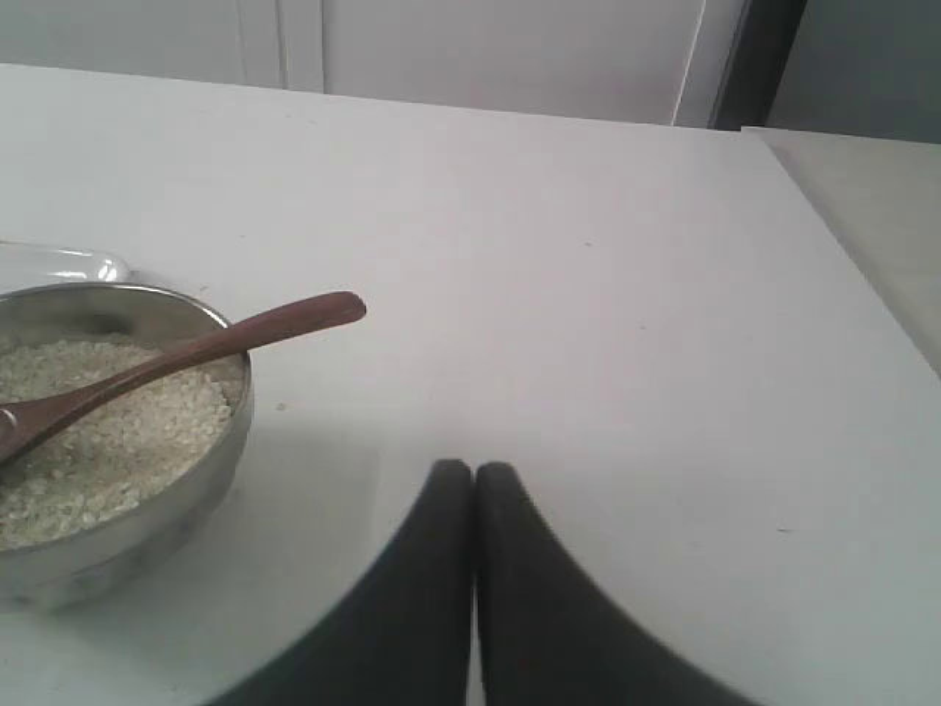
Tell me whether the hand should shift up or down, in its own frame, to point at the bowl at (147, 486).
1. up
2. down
2
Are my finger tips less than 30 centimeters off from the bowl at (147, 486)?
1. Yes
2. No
1
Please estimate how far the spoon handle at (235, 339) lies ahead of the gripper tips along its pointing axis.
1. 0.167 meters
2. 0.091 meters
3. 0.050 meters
1
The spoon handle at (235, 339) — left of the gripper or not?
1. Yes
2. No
1
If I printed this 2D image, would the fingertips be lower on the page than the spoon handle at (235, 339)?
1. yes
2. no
1
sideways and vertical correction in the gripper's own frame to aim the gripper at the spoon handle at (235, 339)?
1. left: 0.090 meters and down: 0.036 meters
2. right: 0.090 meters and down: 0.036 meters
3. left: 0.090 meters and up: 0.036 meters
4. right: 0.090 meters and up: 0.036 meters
1
